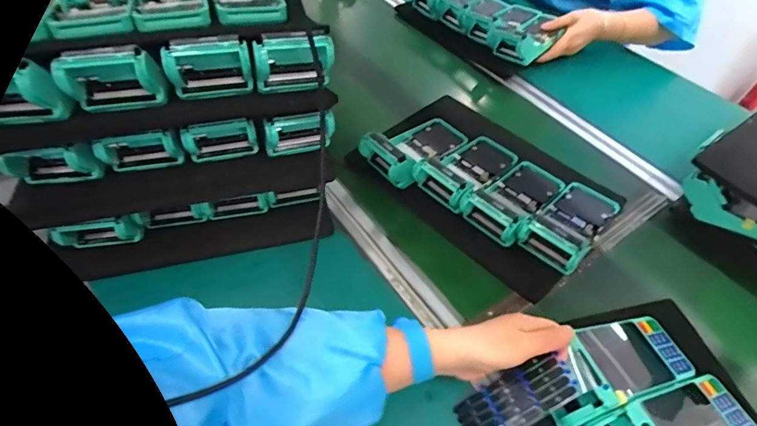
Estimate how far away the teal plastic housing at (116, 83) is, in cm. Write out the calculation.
Edges: (56, 84), (163, 74)
True size ≈ 10.1 cm
Size in pixels = √((163 − 56)² + (84 − 74)²) = 107 px
Focal length ≈ 440 px
Distance from the camera = focal length × true size / size in pixels = 440 × 10.1 / 107 = 41.5 cm
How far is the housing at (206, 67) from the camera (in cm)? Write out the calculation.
Edges: (162, 67), (251, 67)
True size ≈ 8.7 cm
Size in pixels = 251 − 162 = 89 px
Distance from the camera = focal length × true size / size in pixels = 440 × 8.7 / 89 = 43.0 cm
